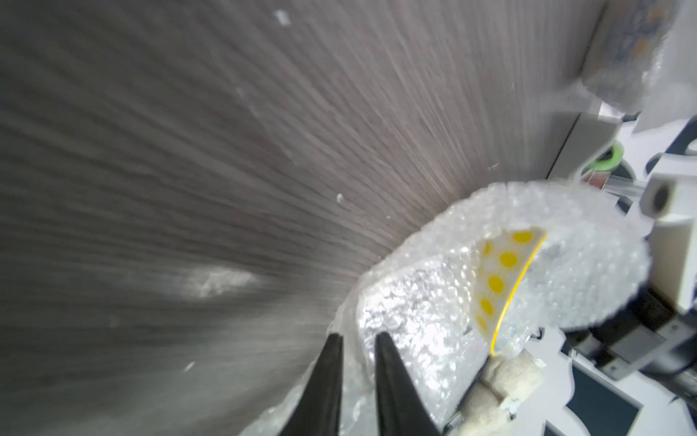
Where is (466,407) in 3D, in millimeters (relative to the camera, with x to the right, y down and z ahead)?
(295, 475, 630)

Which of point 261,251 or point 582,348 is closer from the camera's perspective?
point 261,251

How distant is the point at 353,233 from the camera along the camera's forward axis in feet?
0.346

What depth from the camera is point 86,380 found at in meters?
0.059

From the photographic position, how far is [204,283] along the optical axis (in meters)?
0.069

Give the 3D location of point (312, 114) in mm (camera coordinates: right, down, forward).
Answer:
(-12, -27, 73)

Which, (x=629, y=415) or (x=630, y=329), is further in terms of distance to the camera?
(x=629, y=415)

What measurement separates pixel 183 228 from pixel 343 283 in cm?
7.1

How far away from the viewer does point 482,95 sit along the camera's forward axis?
13.5 centimetres

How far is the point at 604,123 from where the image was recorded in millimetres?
343

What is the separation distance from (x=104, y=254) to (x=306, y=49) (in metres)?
0.066

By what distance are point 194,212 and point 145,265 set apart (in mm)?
16

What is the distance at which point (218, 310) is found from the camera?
0.076 m

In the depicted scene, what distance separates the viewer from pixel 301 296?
9.8cm

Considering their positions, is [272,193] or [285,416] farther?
[285,416]

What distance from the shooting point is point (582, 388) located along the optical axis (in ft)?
2.058

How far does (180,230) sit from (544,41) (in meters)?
0.235

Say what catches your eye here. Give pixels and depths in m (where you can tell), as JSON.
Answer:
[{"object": "grey wood-grain tabletop", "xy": [188, 170], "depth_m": 0.057}, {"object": "clear bubble-wrap sheet", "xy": [426, 301]}]
